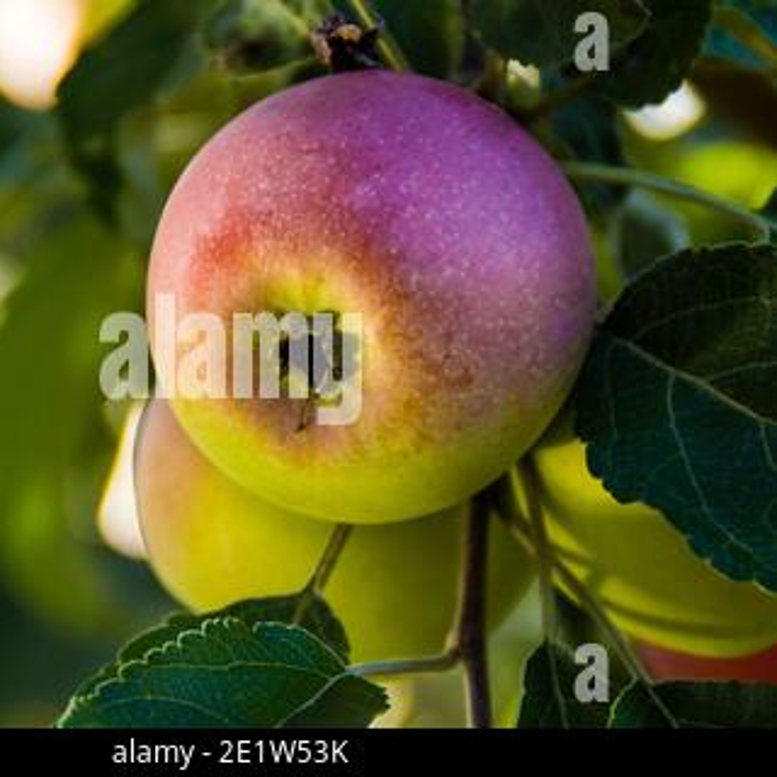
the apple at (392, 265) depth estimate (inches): 18.1
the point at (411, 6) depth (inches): 20.4
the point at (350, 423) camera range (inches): 18.5
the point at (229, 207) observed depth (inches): 18.5
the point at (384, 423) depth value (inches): 18.4
